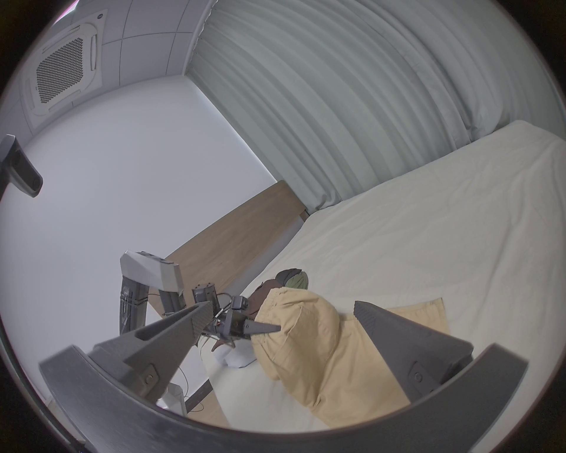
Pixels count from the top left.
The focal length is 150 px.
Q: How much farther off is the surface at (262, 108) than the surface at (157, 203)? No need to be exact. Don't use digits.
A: Twenty-nine centimetres.
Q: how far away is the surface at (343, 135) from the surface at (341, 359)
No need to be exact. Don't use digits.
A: One hundred twenty-five centimetres.
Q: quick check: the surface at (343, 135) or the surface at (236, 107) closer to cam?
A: The surface at (343, 135).
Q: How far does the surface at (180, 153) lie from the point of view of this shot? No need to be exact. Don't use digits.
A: One hundred eight centimetres.
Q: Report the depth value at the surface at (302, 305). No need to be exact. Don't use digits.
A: Twenty-nine centimetres.
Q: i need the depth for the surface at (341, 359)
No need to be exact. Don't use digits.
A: Twenty-four centimetres.
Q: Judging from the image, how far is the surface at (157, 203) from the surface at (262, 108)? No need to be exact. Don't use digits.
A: One hundred twenty centimetres.
